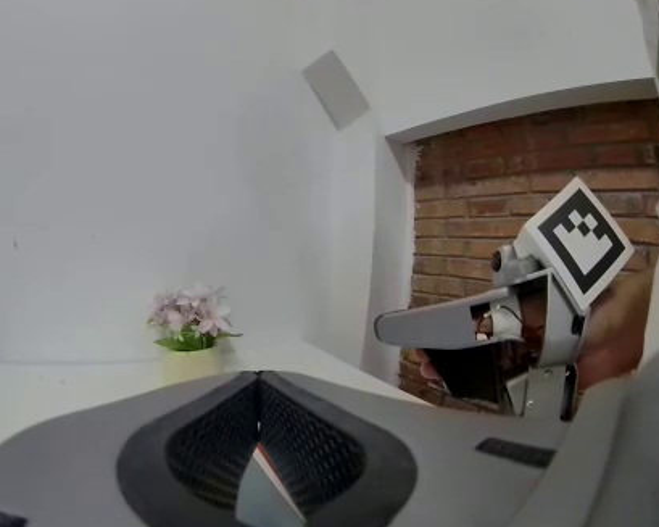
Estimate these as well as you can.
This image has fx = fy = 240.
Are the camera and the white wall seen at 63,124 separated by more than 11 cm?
yes
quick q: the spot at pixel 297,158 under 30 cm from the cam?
no
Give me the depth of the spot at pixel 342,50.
roughly 61.1 cm
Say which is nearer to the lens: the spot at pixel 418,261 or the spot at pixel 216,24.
the spot at pixel 216,24
